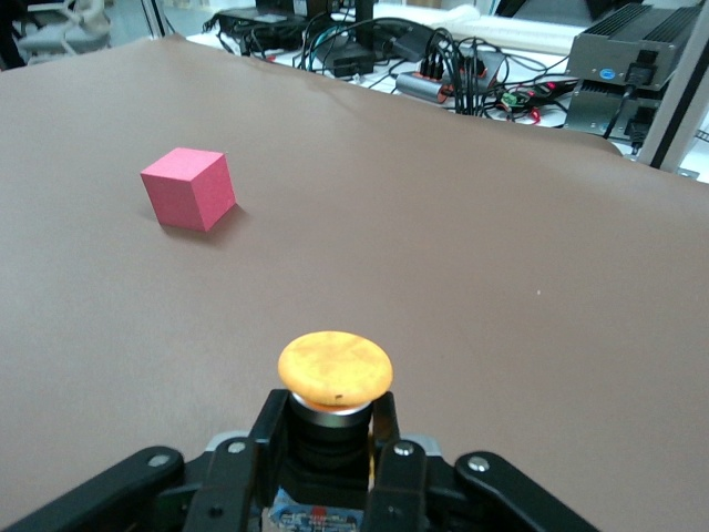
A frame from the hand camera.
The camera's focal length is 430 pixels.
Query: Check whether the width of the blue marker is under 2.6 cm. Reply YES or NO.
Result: Not visible
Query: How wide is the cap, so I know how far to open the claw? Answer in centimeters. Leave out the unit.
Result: 3.9
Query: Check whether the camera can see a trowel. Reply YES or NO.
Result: NO
